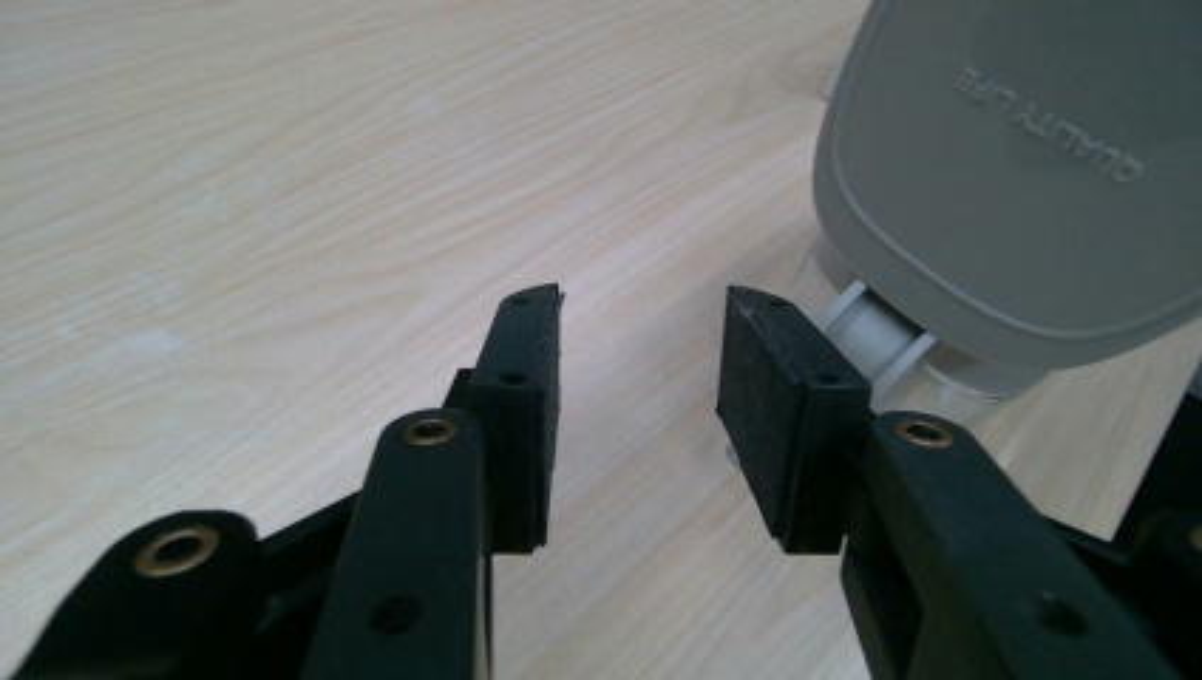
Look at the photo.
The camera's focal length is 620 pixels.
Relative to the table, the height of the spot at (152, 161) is zero centimetres.
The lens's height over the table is twenty centimetres.
